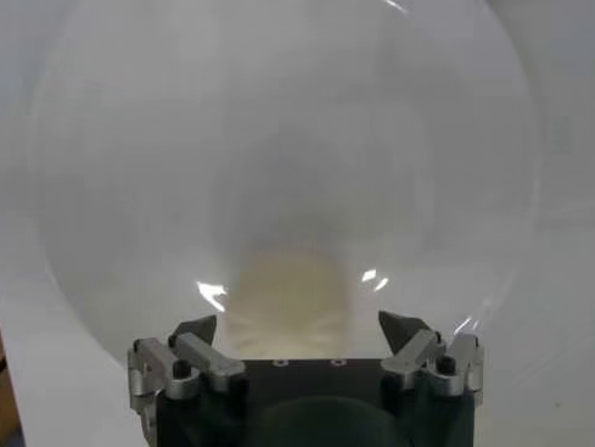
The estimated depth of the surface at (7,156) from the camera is 25.6 centimeters.
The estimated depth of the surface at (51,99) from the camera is 22.8 centimeters.
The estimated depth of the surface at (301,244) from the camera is 27.4 centimeters.
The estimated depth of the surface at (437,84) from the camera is 25.5 centimeters.
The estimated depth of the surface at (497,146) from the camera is 25.3 centimeters.
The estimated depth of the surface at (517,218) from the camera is 25.2 centimeters.
